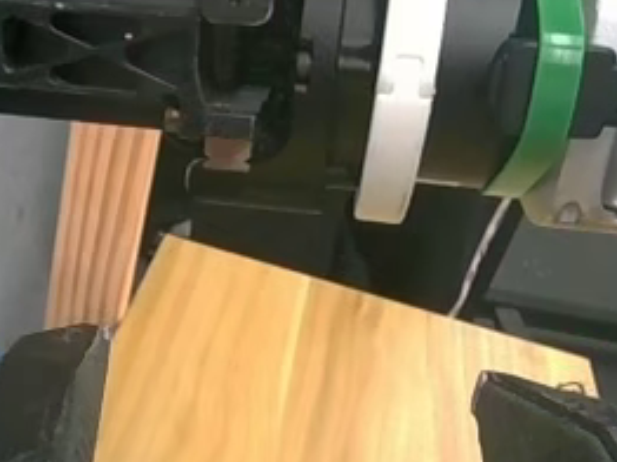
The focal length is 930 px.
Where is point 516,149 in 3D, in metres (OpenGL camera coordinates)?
(0.036, 0.014, -0.167)

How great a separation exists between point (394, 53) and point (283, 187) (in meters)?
0.030

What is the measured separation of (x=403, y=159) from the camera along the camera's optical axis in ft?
0.533

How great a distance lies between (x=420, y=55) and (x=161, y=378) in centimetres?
33.4

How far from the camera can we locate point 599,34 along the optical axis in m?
0.165

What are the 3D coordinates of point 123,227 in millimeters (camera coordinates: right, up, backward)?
(-99, 2, -495)

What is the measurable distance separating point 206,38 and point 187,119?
0.046 ft

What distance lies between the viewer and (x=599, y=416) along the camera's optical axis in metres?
0.085

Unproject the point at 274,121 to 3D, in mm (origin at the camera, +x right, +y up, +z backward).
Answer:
(-6, 19, -162)

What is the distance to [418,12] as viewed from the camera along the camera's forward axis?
6.09 inches

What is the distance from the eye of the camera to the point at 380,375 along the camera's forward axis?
483 millimetres

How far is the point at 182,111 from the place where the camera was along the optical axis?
15.9 cm

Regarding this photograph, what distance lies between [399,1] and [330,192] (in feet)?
0.116

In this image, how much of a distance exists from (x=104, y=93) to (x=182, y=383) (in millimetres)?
316

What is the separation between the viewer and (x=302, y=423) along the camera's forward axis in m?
0.444

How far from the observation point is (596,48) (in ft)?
0.528

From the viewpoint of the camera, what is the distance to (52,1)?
0.498 feet
